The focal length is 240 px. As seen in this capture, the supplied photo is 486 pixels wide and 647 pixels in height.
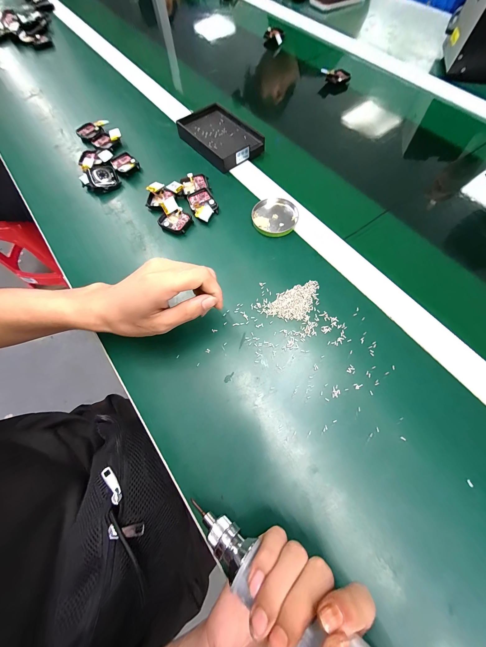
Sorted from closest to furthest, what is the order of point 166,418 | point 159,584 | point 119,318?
point 119,318 < point 166,418 < point 159,584

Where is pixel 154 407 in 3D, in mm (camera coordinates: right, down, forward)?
(-95, 90, 256)

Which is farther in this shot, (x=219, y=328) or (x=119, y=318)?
(x=219, y=328)

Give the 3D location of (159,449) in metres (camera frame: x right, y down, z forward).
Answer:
(-0.085, 0.128, 0.243)

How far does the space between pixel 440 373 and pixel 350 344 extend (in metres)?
0.096

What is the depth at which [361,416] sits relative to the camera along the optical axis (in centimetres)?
24.9

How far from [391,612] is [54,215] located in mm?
627

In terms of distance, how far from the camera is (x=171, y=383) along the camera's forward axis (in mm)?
267

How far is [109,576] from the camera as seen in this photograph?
25.0 centimetres

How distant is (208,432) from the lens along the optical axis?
0.822 feet

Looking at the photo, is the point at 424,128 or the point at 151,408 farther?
the point at 424,128

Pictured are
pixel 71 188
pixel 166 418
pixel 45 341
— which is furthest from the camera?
pixel 45 341

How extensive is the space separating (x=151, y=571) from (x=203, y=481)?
0.547 ft

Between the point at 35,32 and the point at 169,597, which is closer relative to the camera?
the point at 169,597

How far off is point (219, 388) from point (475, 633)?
0.967ft

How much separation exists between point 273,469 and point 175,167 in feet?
1.547

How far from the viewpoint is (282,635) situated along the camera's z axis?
143mm

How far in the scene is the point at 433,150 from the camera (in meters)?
0.585

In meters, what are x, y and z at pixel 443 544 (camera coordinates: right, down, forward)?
(0.178, 0.197, 0.213)

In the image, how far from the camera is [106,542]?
257 millimetres

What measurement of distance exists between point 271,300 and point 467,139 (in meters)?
0.662

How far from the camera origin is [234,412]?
257mm

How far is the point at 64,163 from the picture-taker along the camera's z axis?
41.8 cm
